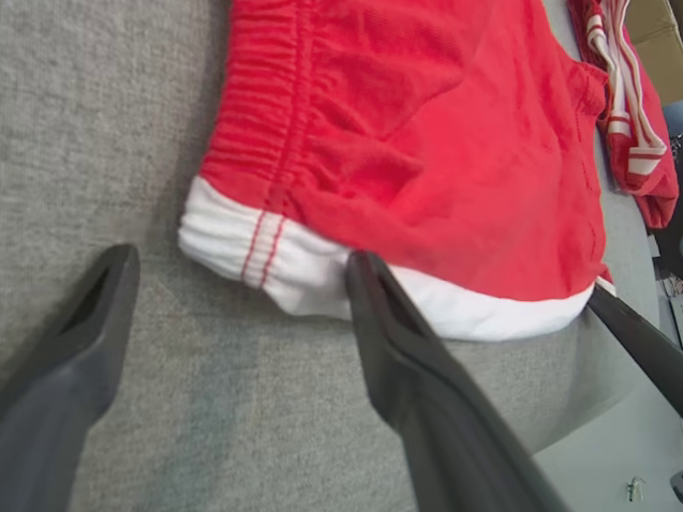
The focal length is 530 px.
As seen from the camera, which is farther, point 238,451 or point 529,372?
point 529,372

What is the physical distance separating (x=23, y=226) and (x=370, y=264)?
6.3cm

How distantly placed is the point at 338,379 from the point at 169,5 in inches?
3.84

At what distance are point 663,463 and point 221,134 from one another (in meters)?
2.14

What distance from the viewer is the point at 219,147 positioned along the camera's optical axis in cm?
10.3

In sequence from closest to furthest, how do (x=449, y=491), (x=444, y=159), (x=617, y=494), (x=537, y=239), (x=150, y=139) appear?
(x=449, y=491)
(x=150, y=139)
(x=444, y=159)
(x=537, y=239)
(x=617, y=494)

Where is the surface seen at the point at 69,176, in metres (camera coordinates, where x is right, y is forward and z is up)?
(-0.045, 0.081, 0.014)

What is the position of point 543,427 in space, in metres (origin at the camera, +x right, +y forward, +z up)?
(0.094, 0.277, -0.082)

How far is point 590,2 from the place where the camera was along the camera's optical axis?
419mm

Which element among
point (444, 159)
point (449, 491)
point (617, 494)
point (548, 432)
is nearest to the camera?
point (449, 491)

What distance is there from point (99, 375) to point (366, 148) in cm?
7.3

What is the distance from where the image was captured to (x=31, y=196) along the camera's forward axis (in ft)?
0.25

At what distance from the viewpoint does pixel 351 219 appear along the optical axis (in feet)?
0.37

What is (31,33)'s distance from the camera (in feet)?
0.25

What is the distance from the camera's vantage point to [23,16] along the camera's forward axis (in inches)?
2.96

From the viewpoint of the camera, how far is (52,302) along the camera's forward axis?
0.08 metres

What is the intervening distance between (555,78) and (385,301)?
219mm

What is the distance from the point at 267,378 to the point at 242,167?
0.05 meters

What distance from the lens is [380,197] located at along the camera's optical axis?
12.4 centimetres

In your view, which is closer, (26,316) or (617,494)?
(26,316)

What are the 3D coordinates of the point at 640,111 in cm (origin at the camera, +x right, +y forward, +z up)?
(19.5, 38.9, 9.6)

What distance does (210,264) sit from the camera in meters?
0.10

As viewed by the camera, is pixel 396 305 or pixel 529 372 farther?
pixel 529 372
